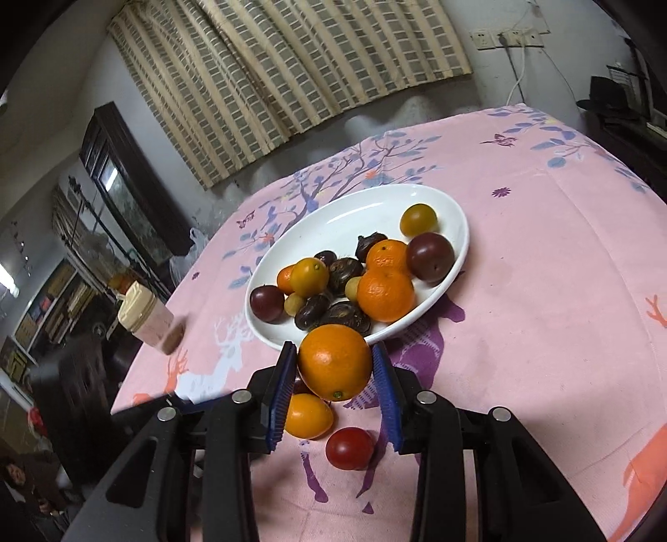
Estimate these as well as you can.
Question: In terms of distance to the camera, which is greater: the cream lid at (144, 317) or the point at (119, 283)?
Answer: the point at (119, 283)

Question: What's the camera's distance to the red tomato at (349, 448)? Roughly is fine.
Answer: 0.13 meters

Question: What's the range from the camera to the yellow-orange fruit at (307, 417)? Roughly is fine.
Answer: 0.16 meters

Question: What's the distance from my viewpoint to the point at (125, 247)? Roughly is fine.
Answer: 1.62 meters

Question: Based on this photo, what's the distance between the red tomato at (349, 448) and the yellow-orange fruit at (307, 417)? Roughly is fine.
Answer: 0.04 meters

